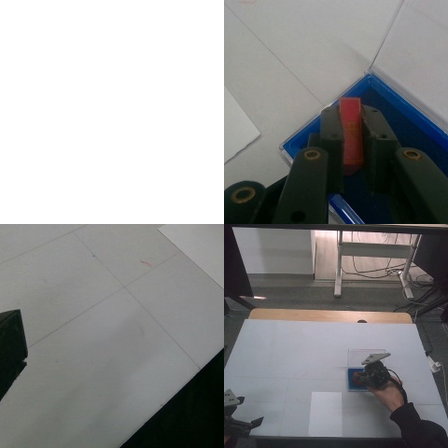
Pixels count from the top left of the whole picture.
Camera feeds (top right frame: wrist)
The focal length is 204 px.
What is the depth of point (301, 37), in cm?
19.1
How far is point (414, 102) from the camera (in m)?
0.157
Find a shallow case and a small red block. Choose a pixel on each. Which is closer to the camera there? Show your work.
Shallow case: at (418, 134), depth ≈ 13.1 cm
Small red block: at (351, 134), depth ≈ 9.5 cm
Depths: 9.5 < 13.1
Closer to the camera: small red block
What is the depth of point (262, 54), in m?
0.185
